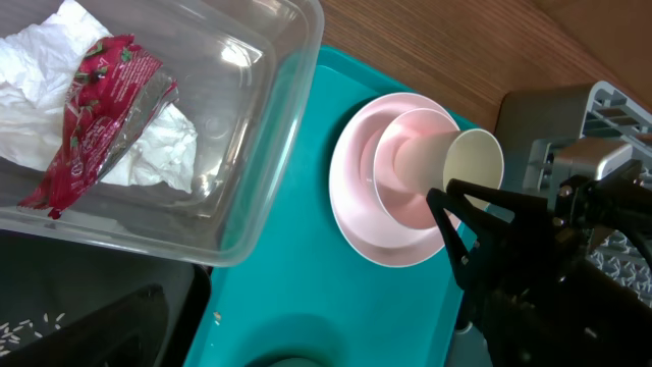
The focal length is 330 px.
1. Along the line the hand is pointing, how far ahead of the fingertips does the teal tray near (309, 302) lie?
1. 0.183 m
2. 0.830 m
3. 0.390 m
1
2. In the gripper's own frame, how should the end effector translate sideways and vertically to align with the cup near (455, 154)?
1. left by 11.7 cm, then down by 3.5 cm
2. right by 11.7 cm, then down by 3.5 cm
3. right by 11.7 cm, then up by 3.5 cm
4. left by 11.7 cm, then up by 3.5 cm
2
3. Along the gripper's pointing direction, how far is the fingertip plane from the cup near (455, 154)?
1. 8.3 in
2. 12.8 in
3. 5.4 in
1
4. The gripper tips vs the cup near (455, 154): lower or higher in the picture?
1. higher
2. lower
2
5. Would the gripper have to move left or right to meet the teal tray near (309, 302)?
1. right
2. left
2
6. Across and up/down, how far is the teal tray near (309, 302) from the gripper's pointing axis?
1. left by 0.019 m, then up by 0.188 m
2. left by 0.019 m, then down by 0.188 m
2
